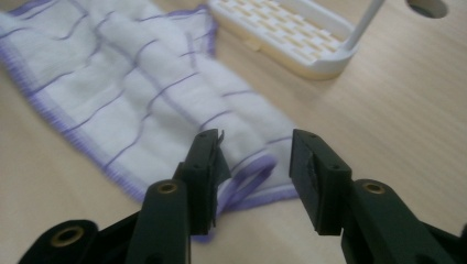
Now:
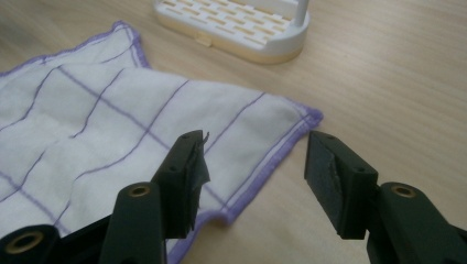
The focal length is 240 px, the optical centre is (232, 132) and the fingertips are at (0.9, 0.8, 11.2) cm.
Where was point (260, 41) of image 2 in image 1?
[308, 56]
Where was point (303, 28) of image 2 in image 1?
[352, 52]
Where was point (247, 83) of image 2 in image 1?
[289, 94]
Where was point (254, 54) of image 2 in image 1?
[300, 68]
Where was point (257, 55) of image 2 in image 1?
[302, 69]
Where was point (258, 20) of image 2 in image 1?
[307, 33]
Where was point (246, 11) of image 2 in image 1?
[296, 21]
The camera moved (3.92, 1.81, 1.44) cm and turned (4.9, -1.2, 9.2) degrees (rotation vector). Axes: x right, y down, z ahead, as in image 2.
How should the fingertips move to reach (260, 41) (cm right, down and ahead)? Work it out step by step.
In image 1: (308, 56)
Lens distortion: small
Without the rotation = (308, 56) rotated by (-4.9, 1.2, -9.2) degrees = (300, 66)
Disparity in x = 300 - 260 = 40 px
Pixels from centre = 300 - 232 = 68 px
Depth = (focal length * move right - pixels from centre * move ahead) / disparity = (240 * 3.92 - 68 * 1.44) / 40 = (940.8 - 97.92) / 40 = 842.88 / 40 = 21.1 cm
Right of the camera = (x - centre x) * depth / focal length = (260 - 232) * 21.1 / 240 = 2.5 cm
Down from the camera = (y - centre y) * depth / focal length = (41 - 132) * 21.1 / 240 = -8.0 cm
Offset = (right, down, depth) - fingertips = (2.5, -8.0, 21.1) - (0.9, 0.8, 11.2) = (1.6, -8.8, 9.9) cm
Would the fingertips close on that exact spot? no
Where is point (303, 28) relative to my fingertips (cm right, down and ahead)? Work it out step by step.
In image 1: (352, 52)
Lens distortion: small
Without the rotation = (352, 52) rotated by (-4.9, 1.2, -9.2) degrees = (342, 55)
Disparity in x = 342 - 303 = 39 px
Pixels from centre = 342 - 232 = 110 px
Depth = (focal length * move right - pixels from centre * move ahead) / disparity = (240 * 3.92 - 110 * 1.44) / 39 = (940.8 - 158.4) / 39 = 782.4 / 39 = 20.1 cm
Right of the camera: about 6.0 cm
Down from the camera: about -8.9 cm
Offset = (right, down, depth) - fingertips = (6.0, -8.9, 20.1) - (0.9, 0.8, 11.2) = (5.1, -9.7, 8.9) cm
Would the fingertips close on that exact spot? no
